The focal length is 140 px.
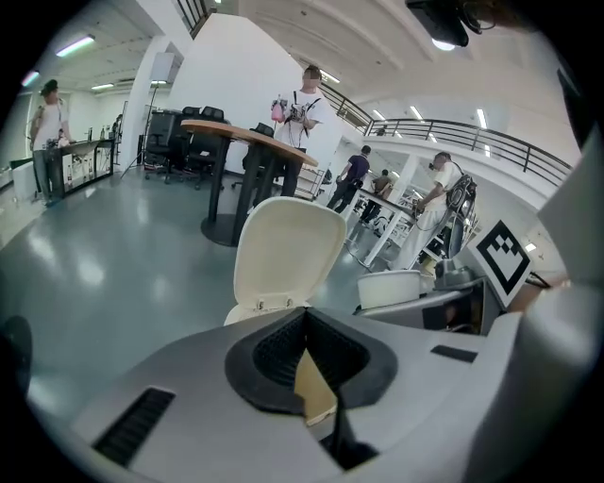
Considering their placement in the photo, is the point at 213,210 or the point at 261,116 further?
the point at 261,116

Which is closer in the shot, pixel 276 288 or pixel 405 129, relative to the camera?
pixel 276 288

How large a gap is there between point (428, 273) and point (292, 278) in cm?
351.3

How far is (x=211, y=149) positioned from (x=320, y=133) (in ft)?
7.170

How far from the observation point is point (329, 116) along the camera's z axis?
2479mm

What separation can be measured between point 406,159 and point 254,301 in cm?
502.9

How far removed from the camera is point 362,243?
2116 mm

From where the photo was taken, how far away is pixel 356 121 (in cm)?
390.0

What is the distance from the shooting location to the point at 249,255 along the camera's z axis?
8.06 inches

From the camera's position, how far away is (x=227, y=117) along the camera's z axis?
1.897 m

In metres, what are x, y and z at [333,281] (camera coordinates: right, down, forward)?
(0.243, 0.319, 1.099)

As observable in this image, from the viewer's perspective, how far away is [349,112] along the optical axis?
3630 millimetres

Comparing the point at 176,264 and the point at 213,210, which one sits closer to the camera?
the point at 176,264

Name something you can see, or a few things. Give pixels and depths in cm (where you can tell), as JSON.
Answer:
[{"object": "cream trash bin", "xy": [288, 249], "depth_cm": 23.9}, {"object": "round wooden table", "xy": [251, 142]}]

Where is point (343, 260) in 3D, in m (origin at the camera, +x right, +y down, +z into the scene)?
(0.426, 0.201, 1.448)

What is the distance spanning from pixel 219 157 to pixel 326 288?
49.04 inches

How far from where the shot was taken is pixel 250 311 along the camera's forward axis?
0.831ft

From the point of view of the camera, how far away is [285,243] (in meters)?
0.229
